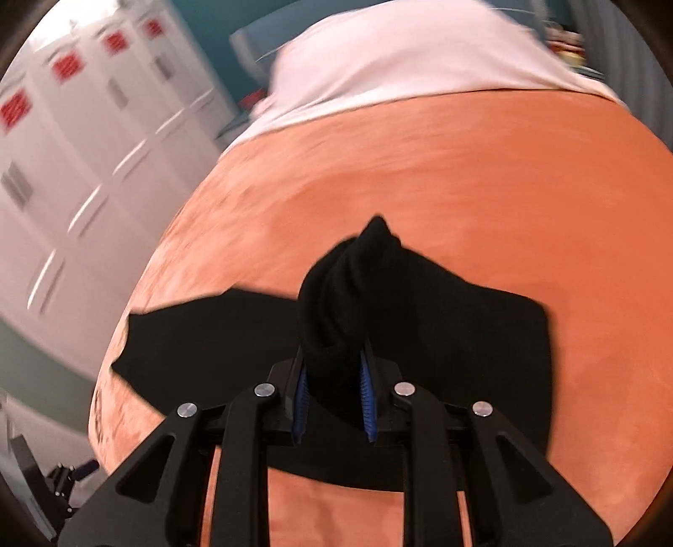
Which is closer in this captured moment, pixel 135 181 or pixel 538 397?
pixel 538 397

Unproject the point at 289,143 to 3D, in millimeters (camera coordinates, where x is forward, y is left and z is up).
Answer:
(689, 138, 392)

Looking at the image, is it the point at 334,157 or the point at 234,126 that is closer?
the point at 334,157

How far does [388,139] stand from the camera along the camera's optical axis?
0.496m

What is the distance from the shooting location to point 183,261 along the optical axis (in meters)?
0.517

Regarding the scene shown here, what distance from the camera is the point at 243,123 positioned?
55.13 inches

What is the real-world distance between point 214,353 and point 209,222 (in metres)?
0.387

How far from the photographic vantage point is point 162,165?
1.119 meters

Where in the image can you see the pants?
(337, 303)

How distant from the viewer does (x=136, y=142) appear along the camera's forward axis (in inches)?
36.57

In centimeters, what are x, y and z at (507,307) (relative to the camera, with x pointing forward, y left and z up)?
(21.3, -16.7, -3.1)

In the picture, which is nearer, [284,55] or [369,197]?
[369,197]

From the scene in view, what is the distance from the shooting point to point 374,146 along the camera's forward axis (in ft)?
1.634

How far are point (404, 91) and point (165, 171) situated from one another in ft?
4.186

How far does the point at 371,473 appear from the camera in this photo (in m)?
0.172

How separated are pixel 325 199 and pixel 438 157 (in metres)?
0.216

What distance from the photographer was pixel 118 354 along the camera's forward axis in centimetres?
42.3

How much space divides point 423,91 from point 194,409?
0.830 meters
